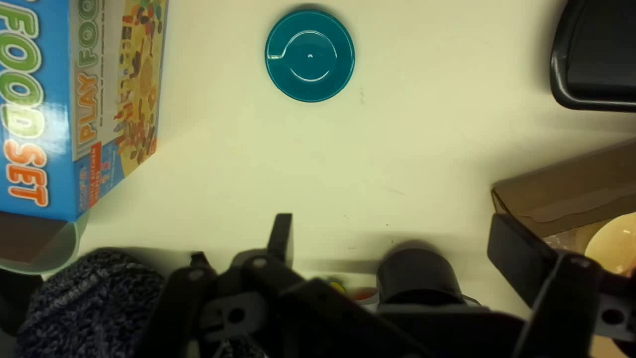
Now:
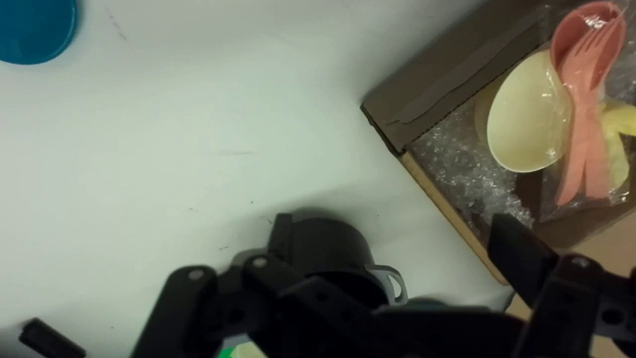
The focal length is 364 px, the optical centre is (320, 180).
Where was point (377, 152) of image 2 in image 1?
[486, 220]
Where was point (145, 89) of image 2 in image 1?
[359, 135]
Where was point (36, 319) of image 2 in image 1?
[201, 252]
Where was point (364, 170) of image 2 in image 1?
[472, 229]
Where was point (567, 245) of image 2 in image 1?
hidden
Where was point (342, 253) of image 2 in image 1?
[447, 282]
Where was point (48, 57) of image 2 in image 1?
[313, 100]
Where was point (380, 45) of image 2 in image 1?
[520, 155]
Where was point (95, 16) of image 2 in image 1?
[353, 85]
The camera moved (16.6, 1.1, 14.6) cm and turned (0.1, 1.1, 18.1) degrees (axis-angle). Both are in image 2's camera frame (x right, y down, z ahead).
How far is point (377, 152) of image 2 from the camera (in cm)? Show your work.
Match in image 1: (486, 220)
Lens distortion: small
Without the rotation = (486, 220) rotated by (-0.1, -1.1, -18.1) degrees = (482, 168)
Disparity in x = 482 - 377 = 105 px
Pixels from centre = 482 - 320 = 162 px
Depth = (focal length * move right - pixels from centre * move ahead) / disparity = (364 * 16.6 - 162 * 14.6) / 105 = (6042.4 - 2365.2) / 105 = 3677.2 / 105 = 35.0 cm
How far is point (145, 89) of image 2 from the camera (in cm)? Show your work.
Match in image 1: (359, 135)
Lens distortion: small
Without the rotation = (359, 135) rotated by (-0.1, -1.1, -18.1) degrees = (336, 127)
Disparity in x = 336 - 145 = 191 px
Pixels from centre = 336 - 320 = 16 px
Depth = (focal length * move right - pixels from centre * move ahead) / disparity = (364 * 16.6 - 16 * 14.6) / 191 = (6042.4 - 233.6) / 191 = 5808.8 / 191 = 30.4 cm
